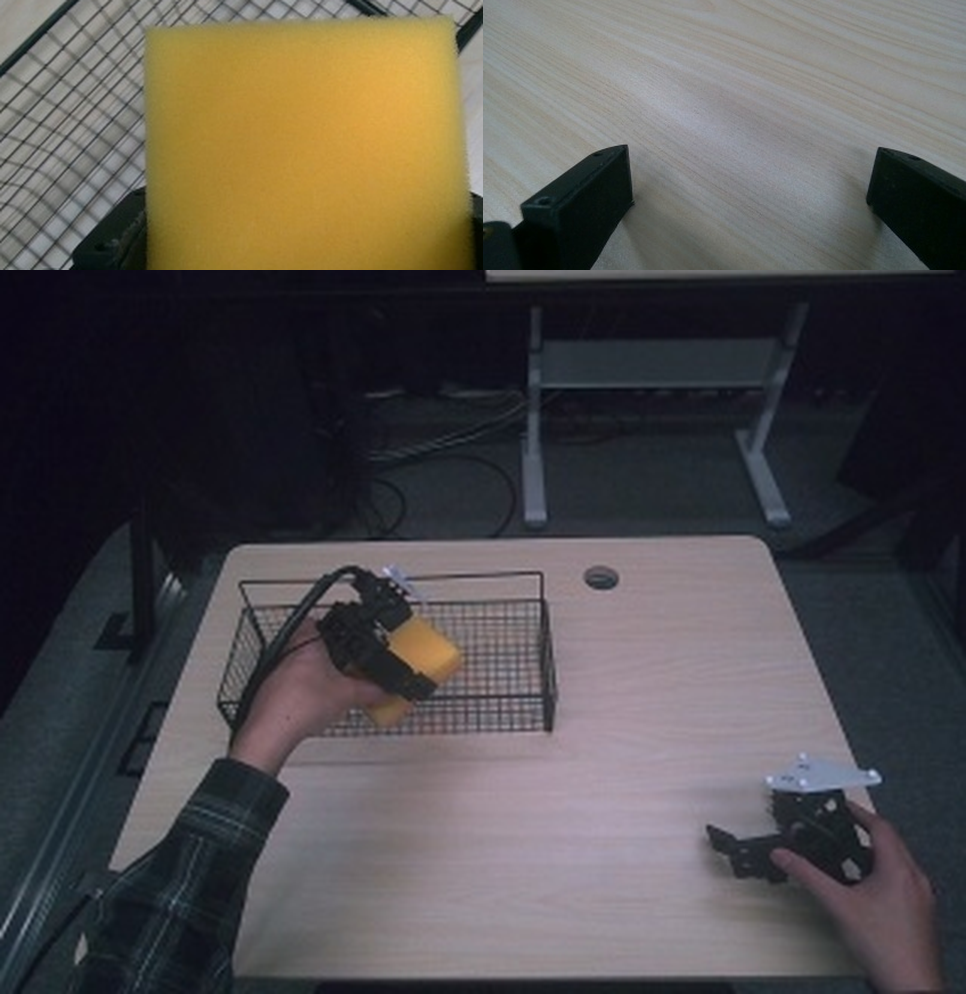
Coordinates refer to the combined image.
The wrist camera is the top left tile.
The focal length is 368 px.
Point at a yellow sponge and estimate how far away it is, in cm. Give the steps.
Pixel: (306, 198)
Edges: (148, 204), (471, 199)
Size in pixels = sqrt((471 - 148)^2 + (204 - 199)^2) = 323 px
True size: about 6.8 cm
Depth = focal length * true size / size in pixels = 368 * 6.8 / 323 = 7.7 cm
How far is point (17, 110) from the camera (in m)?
0.233
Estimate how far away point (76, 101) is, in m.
0.233
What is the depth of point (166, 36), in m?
0.075
